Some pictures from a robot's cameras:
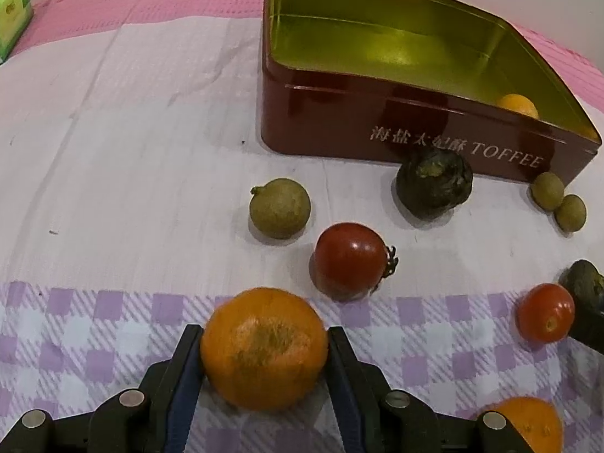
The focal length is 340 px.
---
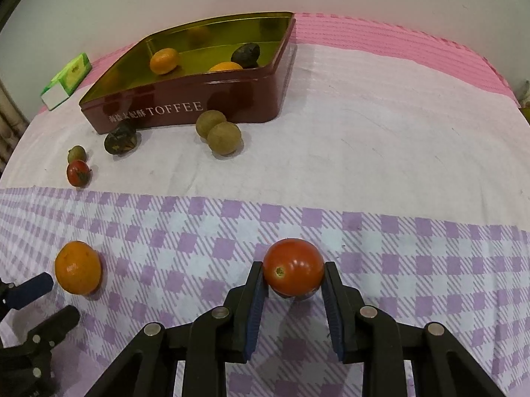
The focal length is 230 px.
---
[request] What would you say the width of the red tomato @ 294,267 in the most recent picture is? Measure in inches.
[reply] 1.1in
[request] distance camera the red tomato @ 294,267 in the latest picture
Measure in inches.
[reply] 4.0in
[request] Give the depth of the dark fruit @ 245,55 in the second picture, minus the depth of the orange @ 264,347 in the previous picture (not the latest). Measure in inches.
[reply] 4.3in
